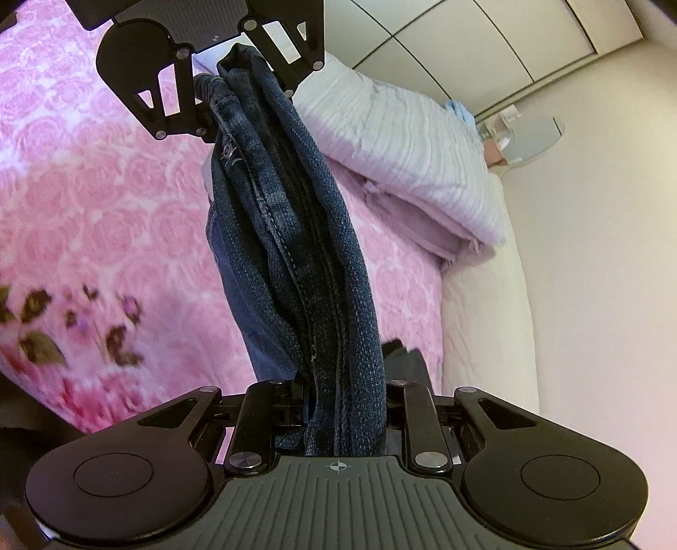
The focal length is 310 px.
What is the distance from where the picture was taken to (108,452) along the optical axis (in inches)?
2.02

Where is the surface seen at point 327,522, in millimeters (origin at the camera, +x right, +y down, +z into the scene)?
(0, 37, 43)

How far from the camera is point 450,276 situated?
974 mm

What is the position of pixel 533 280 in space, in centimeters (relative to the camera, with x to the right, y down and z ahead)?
(72.6, -7.1, 95.6)

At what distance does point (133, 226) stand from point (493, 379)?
34.25 inches

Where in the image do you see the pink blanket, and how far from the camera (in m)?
(106, 191), 0.399 m

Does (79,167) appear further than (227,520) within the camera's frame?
Yes

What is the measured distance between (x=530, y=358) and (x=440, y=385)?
280 mm

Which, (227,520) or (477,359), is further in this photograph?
(477,359)

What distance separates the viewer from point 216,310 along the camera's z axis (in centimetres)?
48.1

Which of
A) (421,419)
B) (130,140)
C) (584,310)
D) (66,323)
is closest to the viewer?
(421,419)

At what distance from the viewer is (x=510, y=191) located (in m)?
1.186

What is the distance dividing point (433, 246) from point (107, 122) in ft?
3.134

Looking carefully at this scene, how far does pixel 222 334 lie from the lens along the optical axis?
47.4 centimetres

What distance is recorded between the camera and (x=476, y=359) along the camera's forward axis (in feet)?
2.563

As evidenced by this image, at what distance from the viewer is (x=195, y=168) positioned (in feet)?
1.740

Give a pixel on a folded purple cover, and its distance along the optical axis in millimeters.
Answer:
(402, 140), 759 millimeters

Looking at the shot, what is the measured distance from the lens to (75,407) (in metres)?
0.290

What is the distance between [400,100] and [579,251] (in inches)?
31.70
